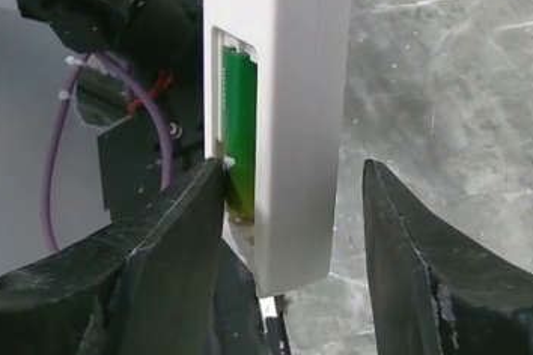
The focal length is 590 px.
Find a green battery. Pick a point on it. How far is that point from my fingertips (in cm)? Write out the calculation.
Where the fingertips would meet: at (292, 174), depth ≈ 14.9 cm
Green battery: at (240, 72), depth ≈ 13.6 cm
Ahead = object depth - fingertip depth = 13.6 - 14.9 = -1.3 cm
Right of the fingertips ≈ -1.1 cm
Down from the fingertips ≈ -2.5 cm
Total distance = √(ahead² + right² + down²) = √((-1.3)² + (-1.1)² + (-2.5)²) = 3.0 cm
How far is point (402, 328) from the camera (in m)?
0.08
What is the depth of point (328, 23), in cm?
12.0
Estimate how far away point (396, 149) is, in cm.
36.9
